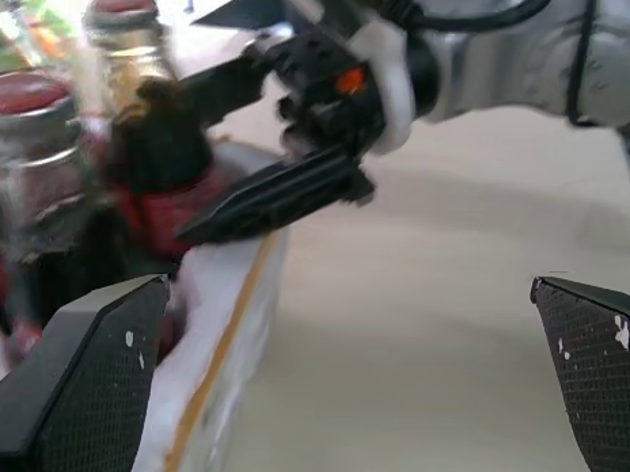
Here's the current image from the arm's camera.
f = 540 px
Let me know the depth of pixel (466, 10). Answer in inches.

9.5 in

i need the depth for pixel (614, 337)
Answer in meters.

0.077 m

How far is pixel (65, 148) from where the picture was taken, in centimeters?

15.2 cm

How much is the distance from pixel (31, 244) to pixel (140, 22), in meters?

0.094 m

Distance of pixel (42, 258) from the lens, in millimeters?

163 mm

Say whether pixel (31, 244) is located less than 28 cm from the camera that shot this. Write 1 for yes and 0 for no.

1

